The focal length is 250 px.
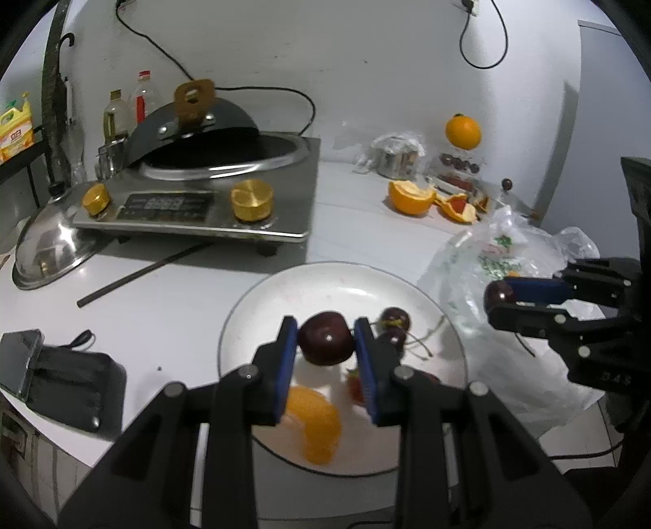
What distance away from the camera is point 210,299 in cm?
22.6

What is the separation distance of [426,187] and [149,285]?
0.627 metres

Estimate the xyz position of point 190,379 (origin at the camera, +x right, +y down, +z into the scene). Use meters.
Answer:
(-0.104, 0.091, 0.158)

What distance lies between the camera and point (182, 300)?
0.716 feet

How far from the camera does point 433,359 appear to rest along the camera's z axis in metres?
0.183

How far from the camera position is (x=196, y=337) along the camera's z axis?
19.0 cm

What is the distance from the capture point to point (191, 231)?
0.702 ft

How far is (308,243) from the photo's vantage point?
0.321m

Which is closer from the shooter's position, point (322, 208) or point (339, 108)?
point (322, 208)

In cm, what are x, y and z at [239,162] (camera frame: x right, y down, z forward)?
(-10.4, -12.3, 27.9)

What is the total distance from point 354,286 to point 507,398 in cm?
19.1

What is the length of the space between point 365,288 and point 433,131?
615mm

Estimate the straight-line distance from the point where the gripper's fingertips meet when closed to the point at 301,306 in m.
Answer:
0.094

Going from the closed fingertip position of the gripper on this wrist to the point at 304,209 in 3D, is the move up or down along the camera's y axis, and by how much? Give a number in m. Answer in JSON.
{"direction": "up", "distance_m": 0.086}

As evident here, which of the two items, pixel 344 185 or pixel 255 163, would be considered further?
pixel 344 185

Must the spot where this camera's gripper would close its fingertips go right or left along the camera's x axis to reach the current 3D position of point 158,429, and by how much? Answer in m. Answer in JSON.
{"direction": "left", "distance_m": 0.049}

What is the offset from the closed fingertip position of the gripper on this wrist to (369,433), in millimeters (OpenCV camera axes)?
(30, 80, 6)

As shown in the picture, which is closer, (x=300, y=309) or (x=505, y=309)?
(x=505, y=309)

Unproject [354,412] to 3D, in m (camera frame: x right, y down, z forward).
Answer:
(0.021, 0.104, 0.150)

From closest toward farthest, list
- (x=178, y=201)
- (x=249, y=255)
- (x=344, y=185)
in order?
(x=178, y=201) → (x=249, y=255) → (x=344, y=185)

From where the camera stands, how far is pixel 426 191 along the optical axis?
39.7 cm

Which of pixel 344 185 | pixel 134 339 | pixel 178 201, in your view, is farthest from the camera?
pixel 344 185

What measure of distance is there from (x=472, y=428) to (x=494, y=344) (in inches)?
8.48

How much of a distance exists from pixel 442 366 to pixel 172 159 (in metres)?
0.405

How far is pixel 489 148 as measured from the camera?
633 millimetres

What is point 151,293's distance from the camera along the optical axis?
219 mm

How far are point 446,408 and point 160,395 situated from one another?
0.301 ft
